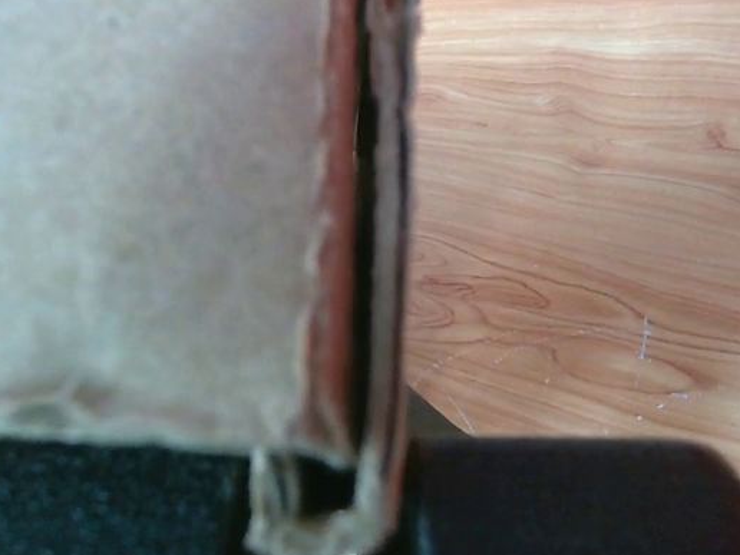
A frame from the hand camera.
From the lens, the spot at pixel (597, 509) is about 3.2 centimeters away.
The distance between the lens and the spot at pixel (495, 531) is 3.1 centimeters.
For the spot at pixel (739, 362) versus the spot at pixel (585, 138), closer to the camera is the spot at pixel (739, 362).
For the spot at pixel (706, 245) versus the spot at pixel (496, 377), closer to the camera is the spot at pixel (706, 245).
